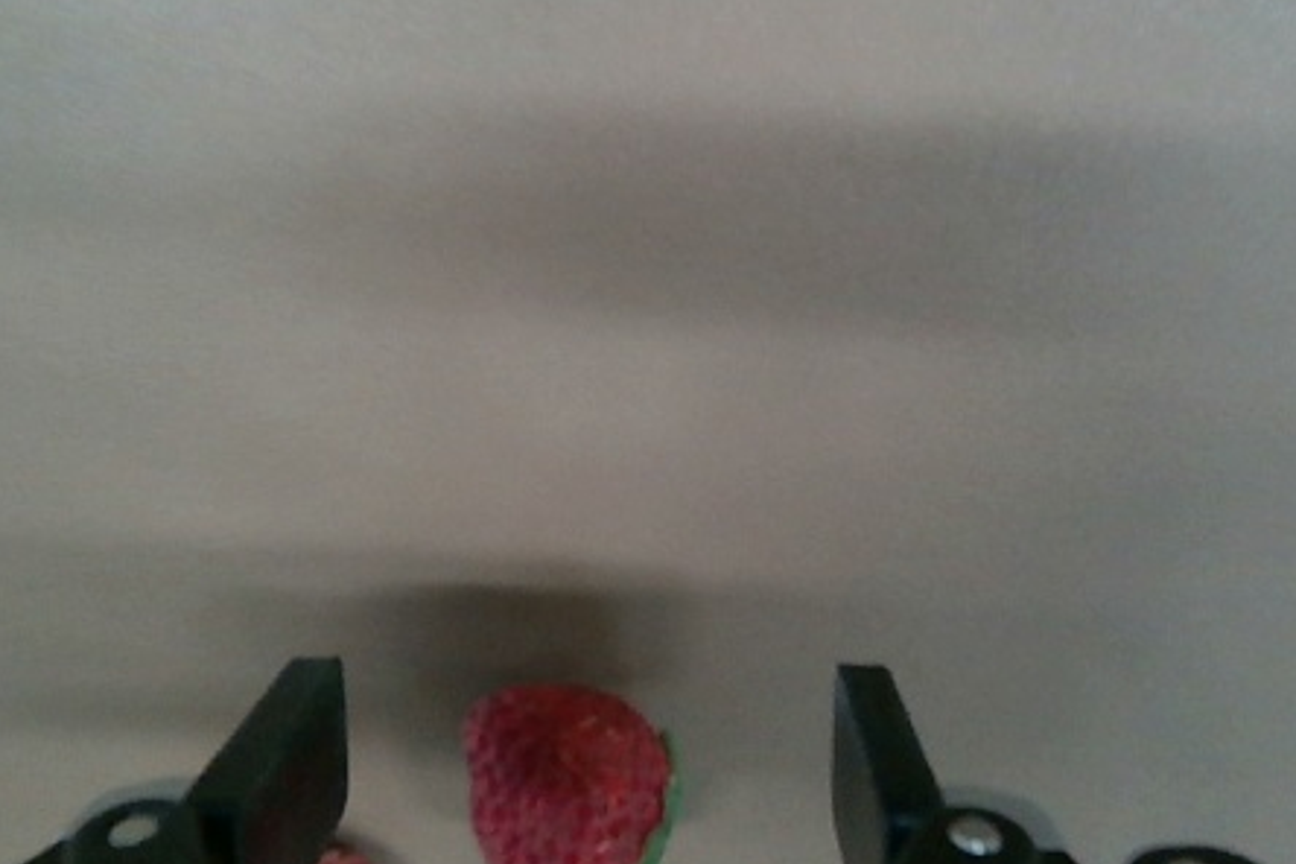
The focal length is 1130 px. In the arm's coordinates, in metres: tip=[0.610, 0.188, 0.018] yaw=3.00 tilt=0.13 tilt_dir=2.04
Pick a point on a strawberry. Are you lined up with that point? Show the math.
Strawberry: at (570, 786)
Spot straight below the gripper: (595, 630)
Offset right in the picture ~ -0.005 m
Offset up in the picture ~ -0.013 m
Picture right, in the arm's axes = (cos(yaw), sin(yaw)) = (cos(3.00), sin(3.00)) = (-0.990, 0.141)
Picture up, in the arm's axes = (-sin(yaw), cos(yaw)) = (-0.141, -0.990)
Move = offset right * picture right + offset up * picture up = -0.005 * (-0.990, 0.141) + (-0.013) * (-0.141, -0.990) = (0.007, 0.012) m
Goal = tip + move = (0.610, 0.188) + (0.007, 0.012) = (0.617, 0.200) m
Length of the move = sqrt(0.007**2 + 0.012**2) = 0.014 m
Lined up (within 0.02 m)? 0.014 < 0.02, so yes
